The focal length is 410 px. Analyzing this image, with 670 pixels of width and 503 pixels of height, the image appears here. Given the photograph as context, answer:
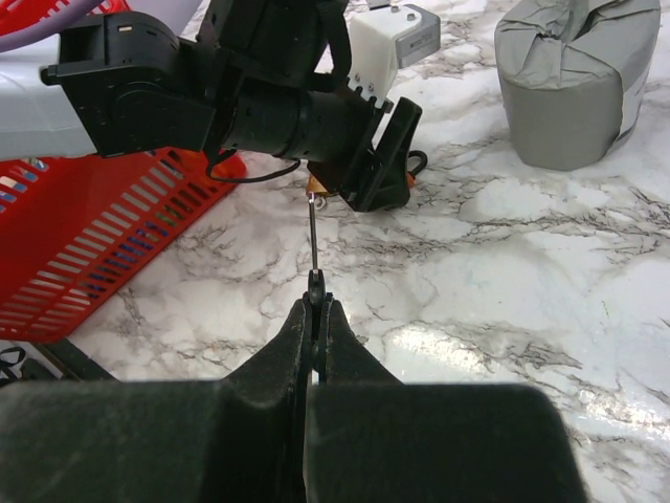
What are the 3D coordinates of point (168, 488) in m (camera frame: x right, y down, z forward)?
(-0.012, 0.017, 0.029)

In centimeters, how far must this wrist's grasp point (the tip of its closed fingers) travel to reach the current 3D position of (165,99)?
16.4

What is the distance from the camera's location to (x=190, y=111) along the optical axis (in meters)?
0.242

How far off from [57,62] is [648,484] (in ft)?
1.417

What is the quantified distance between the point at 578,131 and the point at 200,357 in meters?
0.428

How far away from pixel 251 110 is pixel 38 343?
56.8 centimetres

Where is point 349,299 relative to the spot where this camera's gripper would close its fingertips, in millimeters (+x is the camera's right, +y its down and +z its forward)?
(17, 25, 260)

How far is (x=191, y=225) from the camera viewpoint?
1.846ft

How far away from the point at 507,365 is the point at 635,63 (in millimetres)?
229

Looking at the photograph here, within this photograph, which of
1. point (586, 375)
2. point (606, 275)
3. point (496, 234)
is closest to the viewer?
point (586, 375)

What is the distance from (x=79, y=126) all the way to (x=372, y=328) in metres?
0.276

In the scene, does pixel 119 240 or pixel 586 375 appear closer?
pixel 586 375

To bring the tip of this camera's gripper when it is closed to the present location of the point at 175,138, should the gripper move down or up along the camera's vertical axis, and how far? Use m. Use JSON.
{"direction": "up", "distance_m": 0.091}

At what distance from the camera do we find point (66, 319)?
55.7 cm

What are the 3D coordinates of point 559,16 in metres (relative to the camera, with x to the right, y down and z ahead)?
(0.159, -0.170, 0.291)

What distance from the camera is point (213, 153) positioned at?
286 mm

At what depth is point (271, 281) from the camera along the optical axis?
1.517 feet

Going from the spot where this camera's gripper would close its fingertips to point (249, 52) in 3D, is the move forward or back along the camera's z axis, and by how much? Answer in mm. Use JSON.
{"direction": "forward", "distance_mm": 94}

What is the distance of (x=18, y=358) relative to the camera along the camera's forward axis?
576mm

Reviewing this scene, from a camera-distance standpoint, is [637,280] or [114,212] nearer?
[637,280]

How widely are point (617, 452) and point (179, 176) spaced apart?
48.8cm

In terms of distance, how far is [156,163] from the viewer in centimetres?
46.0

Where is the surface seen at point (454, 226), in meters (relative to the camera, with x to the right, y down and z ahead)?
(0.112, -0.026, 0.391)

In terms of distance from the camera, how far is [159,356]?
1.612ft

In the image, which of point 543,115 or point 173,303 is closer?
point 543,115

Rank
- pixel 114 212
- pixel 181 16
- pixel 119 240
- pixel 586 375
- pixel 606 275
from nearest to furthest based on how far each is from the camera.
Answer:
1. pixel 586 375
2. pixel 606 275
3. pixel 114 212
4. pixel 119 240
5. pixel 181 16

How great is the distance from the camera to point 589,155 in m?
0.342
